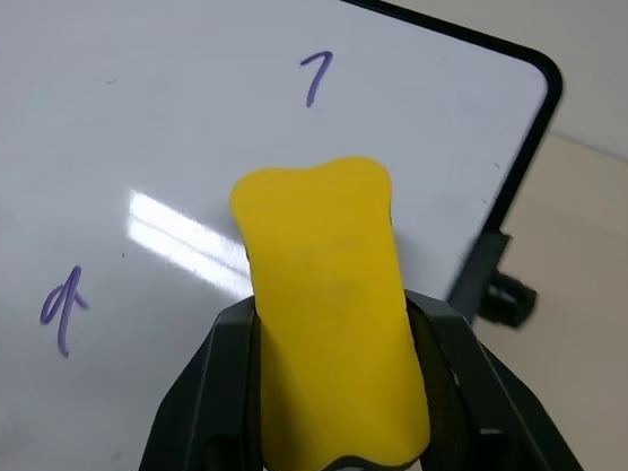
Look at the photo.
### Which way should the camera pan to bring the drawing to the middle of the frame: right or left?
Left.

### Suppose I flip the picture like a mirror. Where does the yellow eraser land relative to the drawing: right or left?
Left.

### With equal real widths, which would appear wider in the image: the drawing or the yellow eraser?
The yellow eraser.

### If you crop this photo from the top edge downward, is the yellow eraser the last of the two to be cut away, compared with the drawing?
Yes.

### In a depth image where larger numbers mean farther from the camera, which would have the larger value, the yellow eraser or the drawing?
The drawing.

